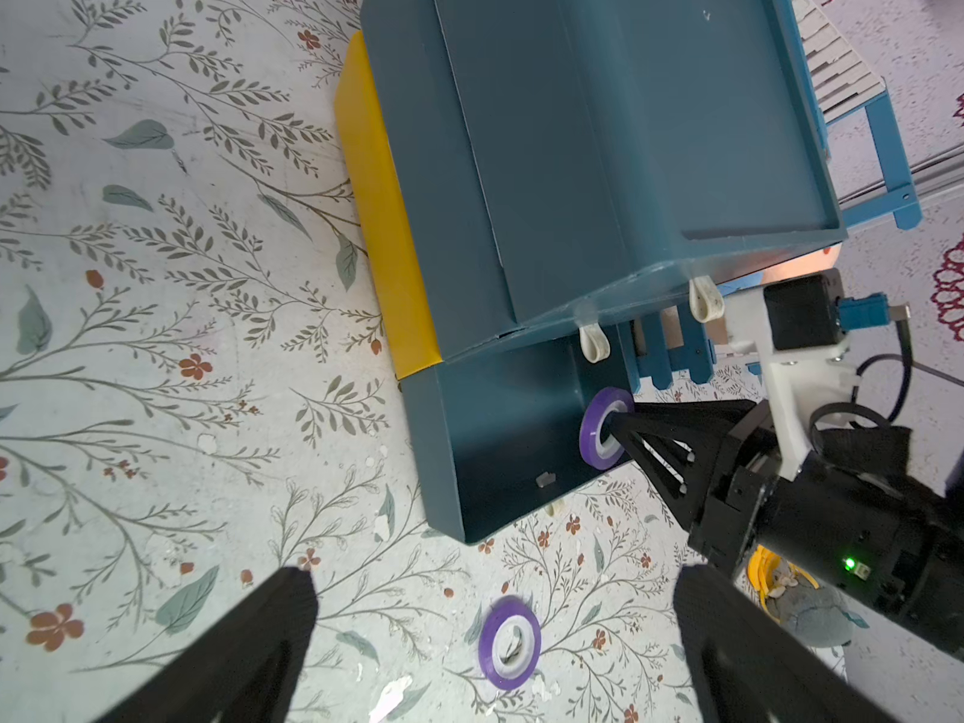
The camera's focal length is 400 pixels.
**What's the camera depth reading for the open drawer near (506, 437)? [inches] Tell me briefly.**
Looks like 13.3 inches.

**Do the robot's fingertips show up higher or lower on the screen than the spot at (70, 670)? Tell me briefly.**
The robot's fingertips are higher in the 2D image.

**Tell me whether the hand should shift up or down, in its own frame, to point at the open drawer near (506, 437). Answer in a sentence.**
Go down.

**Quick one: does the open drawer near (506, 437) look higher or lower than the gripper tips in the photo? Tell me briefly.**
In the photo, the open drawer near (506, 437) appears higher than the gripper tips.

